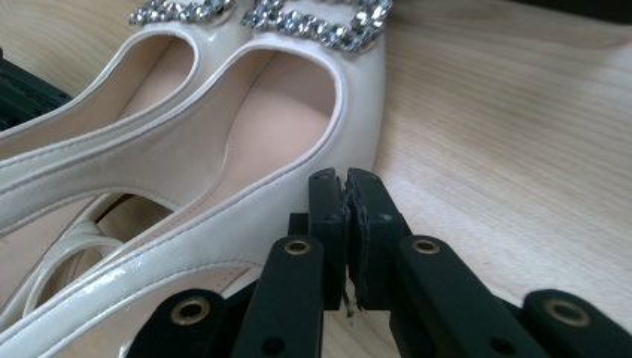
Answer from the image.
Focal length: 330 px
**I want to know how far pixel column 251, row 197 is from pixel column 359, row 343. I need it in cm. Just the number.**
7.1

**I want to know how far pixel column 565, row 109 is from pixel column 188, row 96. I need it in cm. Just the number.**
15.0

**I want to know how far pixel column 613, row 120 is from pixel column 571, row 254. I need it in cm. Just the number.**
5.5

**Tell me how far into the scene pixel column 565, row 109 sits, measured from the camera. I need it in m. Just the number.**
0.127

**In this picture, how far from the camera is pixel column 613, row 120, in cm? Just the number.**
12.1

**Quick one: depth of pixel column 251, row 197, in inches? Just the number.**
3.7

